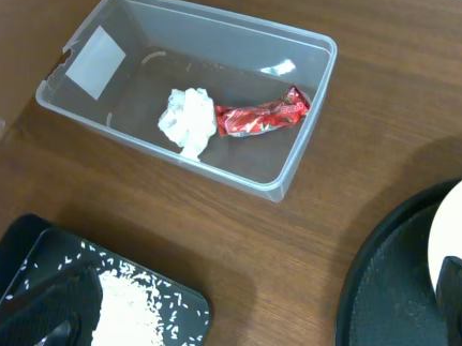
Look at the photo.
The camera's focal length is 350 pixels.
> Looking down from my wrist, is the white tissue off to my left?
yes
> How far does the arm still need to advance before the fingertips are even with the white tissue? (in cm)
~33.3 centimeters
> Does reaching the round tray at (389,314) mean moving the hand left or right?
right
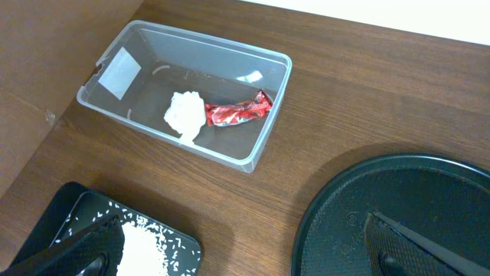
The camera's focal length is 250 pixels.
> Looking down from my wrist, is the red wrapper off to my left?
yes
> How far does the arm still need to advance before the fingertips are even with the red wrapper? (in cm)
~33.5 centimeters
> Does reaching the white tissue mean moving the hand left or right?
left
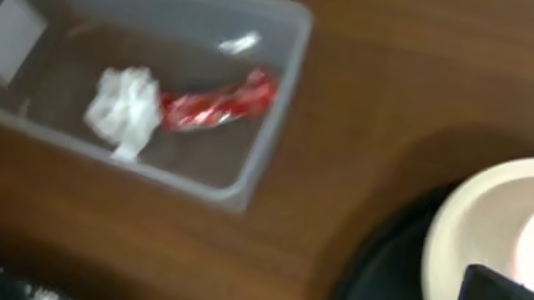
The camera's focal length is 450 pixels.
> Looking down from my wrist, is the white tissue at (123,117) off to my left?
yes
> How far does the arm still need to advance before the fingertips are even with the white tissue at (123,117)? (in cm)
~32.8 centimeters
